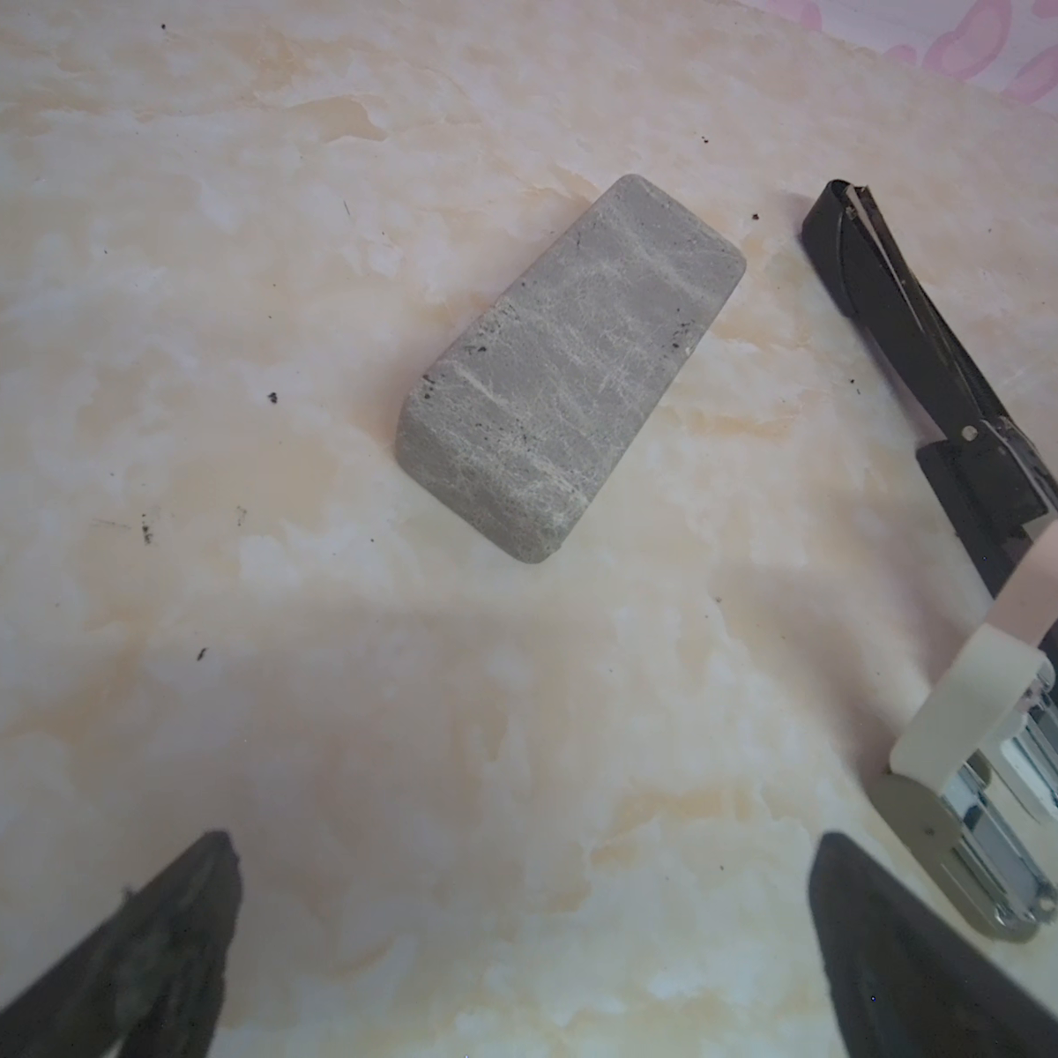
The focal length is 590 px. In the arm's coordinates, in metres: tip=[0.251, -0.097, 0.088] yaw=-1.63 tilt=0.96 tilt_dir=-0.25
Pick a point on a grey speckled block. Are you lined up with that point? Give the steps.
Grey speckled block: pixel (525, 413)
Going straight down, the gripper lands at: (435, 863)
Error right in the picture ≈ 0.017 m
Error up in the picture ≈ 0.119 m
Picture right, in the arm's axes = (cos(yaw), sin(yaw)) = (cos(-1.63), sin(-1.63)) = (-0.059, -0.998)
Picture up, in the arm's axes = (-sin(yaw), cos(yaw)) = (0.998, -0.059)
Move = error right × picture right + error up × picture up = 0.017 × (-0.059, -0.998) + 0.119 × (0.998, -0.059) = (0.118, -0.024) m
New position = tip + move = (0.251, -0.097) + (0.118, -0.024) = (0.369, -0.121) m
Length of the move = √(0.118² + (-0.024)²) = 0.120 m
Lined up (within 0.02 m)? 0.120 ≥ 0.02, so no
